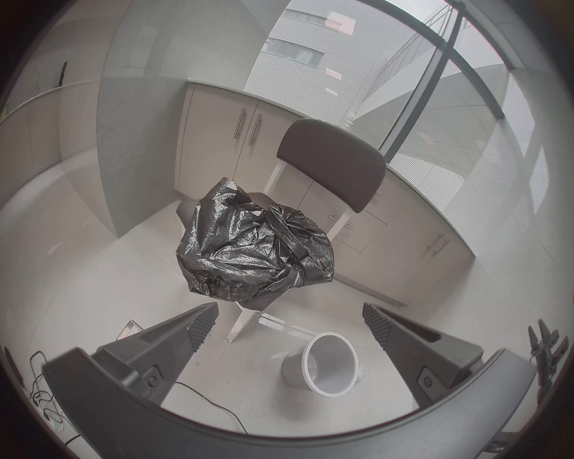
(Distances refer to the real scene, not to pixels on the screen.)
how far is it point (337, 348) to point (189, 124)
Somewhere around 50.0 in.

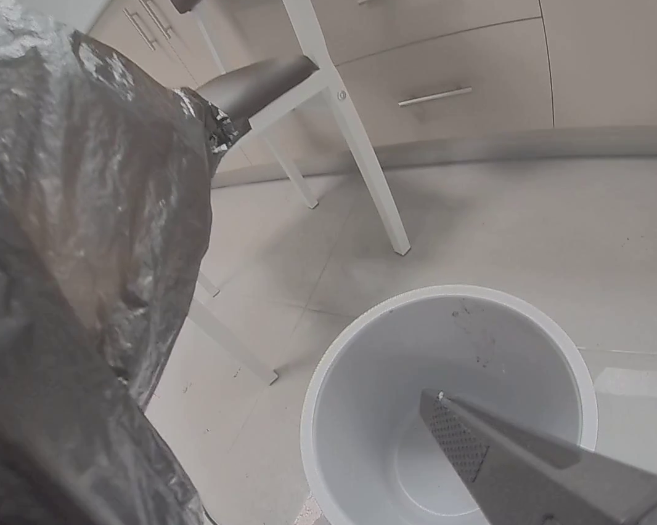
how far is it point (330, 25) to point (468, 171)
Somewhere around 18.2 in.

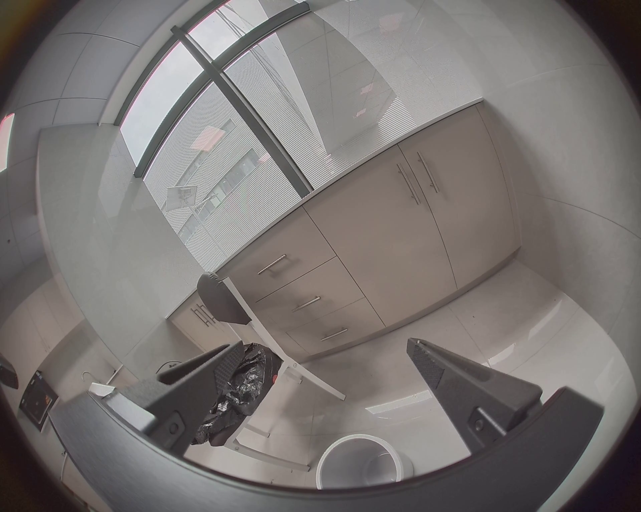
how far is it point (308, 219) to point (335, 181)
Somewhere around 6.1 in.

